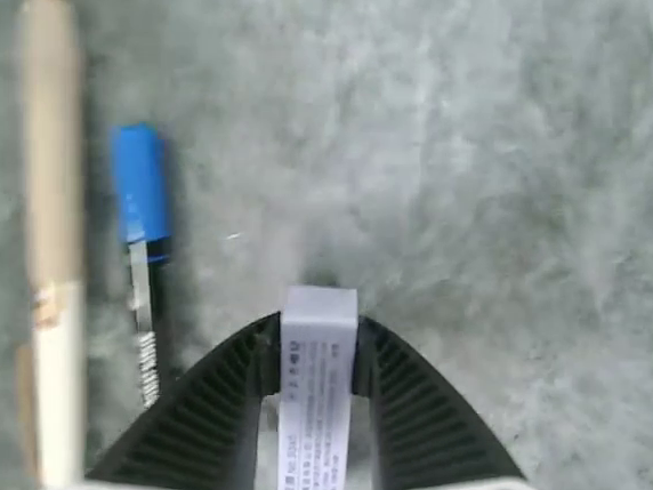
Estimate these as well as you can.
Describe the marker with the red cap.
The marker's cap is actually blue, and its body is black with a pale strip and white printing.

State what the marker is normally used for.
It is normally used for writing or drawing.

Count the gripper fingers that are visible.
There are two gripper fingers visible.

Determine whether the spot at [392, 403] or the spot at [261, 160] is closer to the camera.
spot at [392, 403]

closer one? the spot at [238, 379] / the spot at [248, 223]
spot at [238, 379]

